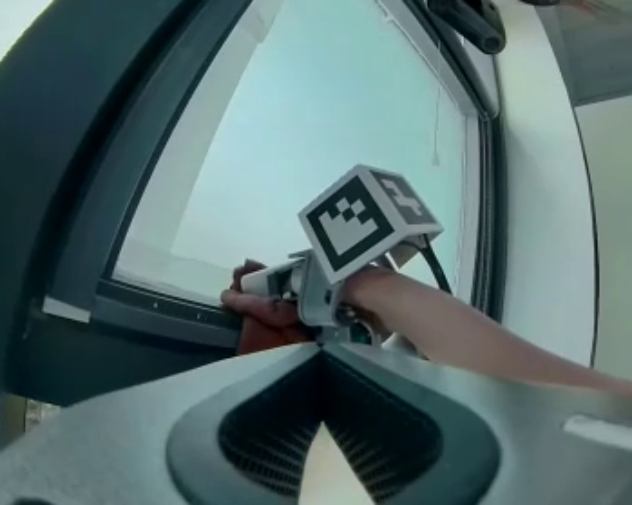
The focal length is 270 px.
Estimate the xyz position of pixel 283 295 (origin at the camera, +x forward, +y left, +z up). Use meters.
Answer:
(0.244, 0.029, -0.039)

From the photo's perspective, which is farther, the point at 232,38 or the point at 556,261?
the point at 556,261

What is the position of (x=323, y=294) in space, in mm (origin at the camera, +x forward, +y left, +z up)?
(200, -5, -31)

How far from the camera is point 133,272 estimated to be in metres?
0.24

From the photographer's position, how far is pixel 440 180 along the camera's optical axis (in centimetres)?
67.4

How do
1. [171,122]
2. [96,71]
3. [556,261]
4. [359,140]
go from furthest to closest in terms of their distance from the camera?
[556,261] > [359,140] > [171,122] > [96,71]

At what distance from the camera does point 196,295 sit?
11.37 inches

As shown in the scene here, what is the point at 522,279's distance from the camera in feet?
2.21

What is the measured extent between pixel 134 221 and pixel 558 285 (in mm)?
906

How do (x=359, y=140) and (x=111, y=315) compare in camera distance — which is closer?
(x=111, y=315)

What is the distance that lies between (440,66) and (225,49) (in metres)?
0.66

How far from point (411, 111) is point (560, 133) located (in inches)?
21.93

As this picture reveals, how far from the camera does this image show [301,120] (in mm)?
373

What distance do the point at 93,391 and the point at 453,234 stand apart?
2.619ft

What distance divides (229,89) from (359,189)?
23.6cm

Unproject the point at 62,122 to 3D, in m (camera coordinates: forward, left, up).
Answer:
(0.115, 0.151, 0.072)

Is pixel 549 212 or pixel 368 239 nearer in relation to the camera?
pixel 368 239

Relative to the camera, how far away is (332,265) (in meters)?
0.19

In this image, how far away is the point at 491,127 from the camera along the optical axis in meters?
0.78

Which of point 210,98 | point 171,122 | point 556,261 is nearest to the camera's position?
point 171,122

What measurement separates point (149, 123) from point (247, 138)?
15.9 centimetres

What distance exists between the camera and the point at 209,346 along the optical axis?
22.3 cm

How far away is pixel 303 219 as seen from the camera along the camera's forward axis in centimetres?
21.1
